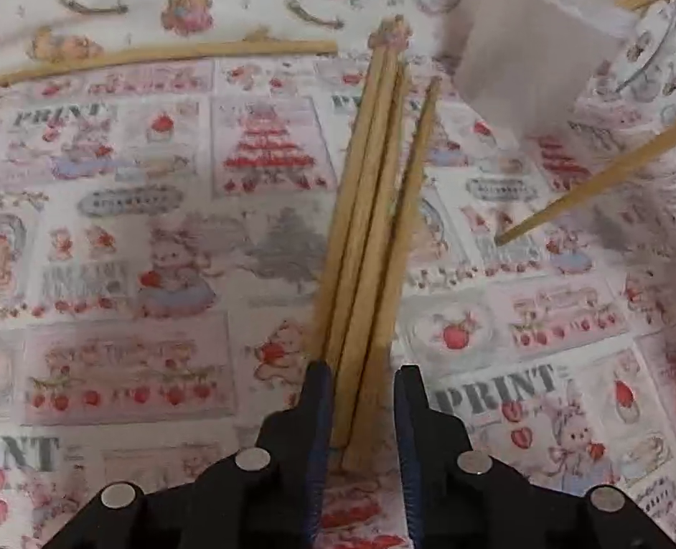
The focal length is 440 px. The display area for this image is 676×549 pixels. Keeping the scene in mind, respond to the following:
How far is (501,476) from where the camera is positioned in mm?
70

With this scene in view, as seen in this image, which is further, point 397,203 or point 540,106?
point 540,106

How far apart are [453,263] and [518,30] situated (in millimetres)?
137

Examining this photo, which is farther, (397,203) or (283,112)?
(283,112)

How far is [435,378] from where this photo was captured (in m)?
0.145

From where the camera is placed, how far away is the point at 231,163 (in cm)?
18.4

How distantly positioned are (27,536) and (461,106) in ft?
0.963

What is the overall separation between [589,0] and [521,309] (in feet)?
0.526

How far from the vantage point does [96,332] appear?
0.426ft

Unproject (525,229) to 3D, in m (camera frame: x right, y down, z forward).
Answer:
(0.081, -0.019, 0.178)

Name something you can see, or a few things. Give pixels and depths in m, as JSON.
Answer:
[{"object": "printed tablecloth", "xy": [77, 288], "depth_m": 0.137}]

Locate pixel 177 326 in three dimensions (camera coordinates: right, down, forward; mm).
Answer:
(-53, 17, 138)

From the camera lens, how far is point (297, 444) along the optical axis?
82mm

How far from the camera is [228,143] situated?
0.190 metres

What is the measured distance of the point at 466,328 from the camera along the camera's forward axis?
159 millimetres

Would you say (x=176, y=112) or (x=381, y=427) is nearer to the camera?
(x=381, y=427)

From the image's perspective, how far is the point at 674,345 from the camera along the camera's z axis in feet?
0.573

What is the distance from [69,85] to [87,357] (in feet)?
0.541
